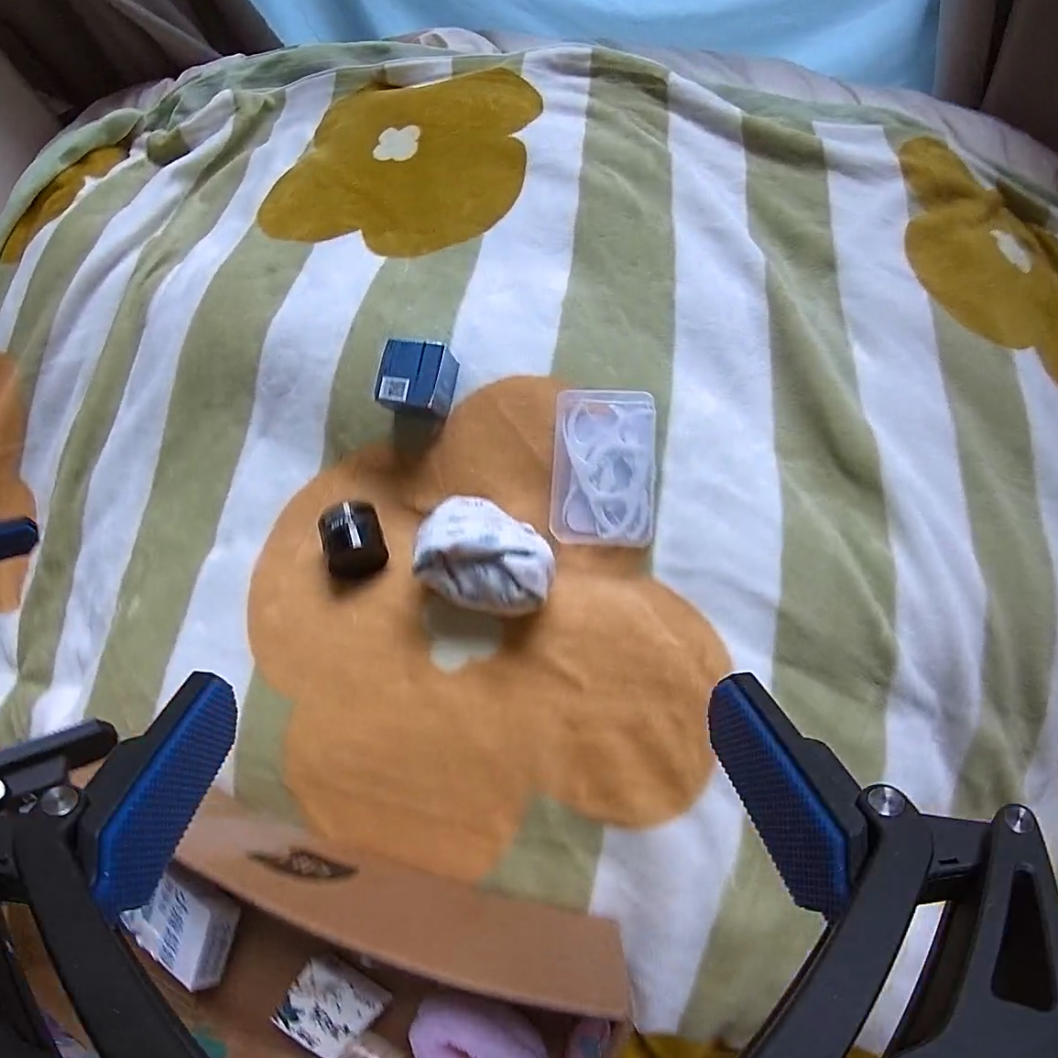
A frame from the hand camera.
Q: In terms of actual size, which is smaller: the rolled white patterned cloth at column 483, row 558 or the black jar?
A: black jar
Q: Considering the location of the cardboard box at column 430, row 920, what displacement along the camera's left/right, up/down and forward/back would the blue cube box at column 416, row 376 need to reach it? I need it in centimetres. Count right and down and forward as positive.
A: [+1, +25, -11]
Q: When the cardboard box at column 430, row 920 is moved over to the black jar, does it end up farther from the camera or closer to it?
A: farther
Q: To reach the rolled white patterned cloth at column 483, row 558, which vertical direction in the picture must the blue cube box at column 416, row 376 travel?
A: down
